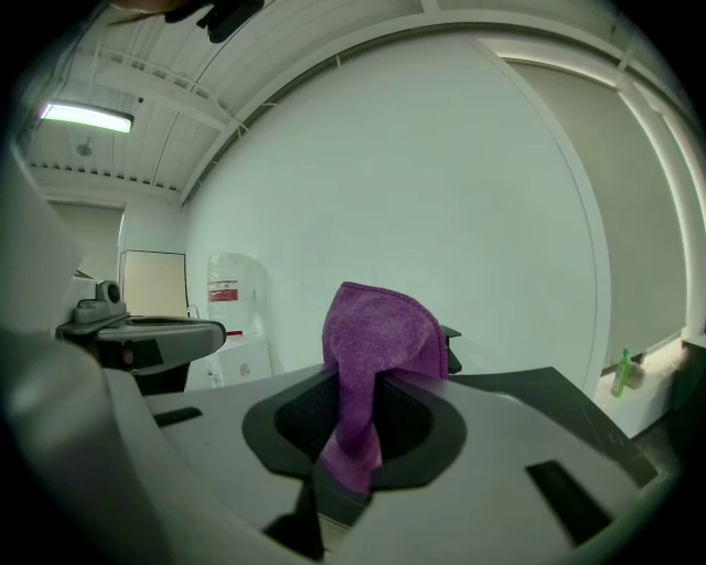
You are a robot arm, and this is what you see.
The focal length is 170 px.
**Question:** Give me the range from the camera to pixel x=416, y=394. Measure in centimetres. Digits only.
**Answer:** 6.3

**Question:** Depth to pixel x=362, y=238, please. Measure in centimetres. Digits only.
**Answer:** 62.2

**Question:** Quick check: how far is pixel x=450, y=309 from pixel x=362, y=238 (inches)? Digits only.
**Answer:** 15.7

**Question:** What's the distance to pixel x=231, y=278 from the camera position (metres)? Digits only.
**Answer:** 0.765

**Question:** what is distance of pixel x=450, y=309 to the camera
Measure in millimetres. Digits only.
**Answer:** 487

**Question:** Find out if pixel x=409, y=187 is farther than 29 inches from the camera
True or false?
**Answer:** False.

